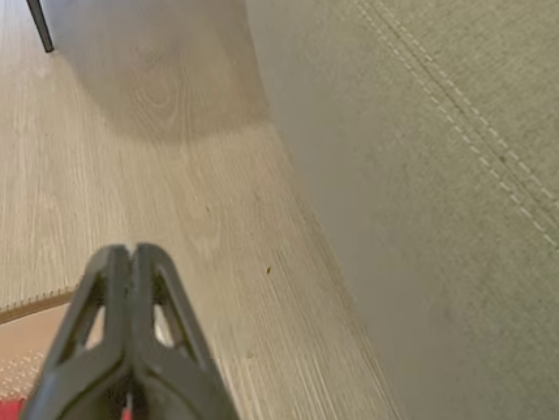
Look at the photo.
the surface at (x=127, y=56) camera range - 95.3 centimeters
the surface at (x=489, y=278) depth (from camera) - 27.6 centimeters
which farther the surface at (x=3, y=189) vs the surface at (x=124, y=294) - the surface at (x=3, y=189)
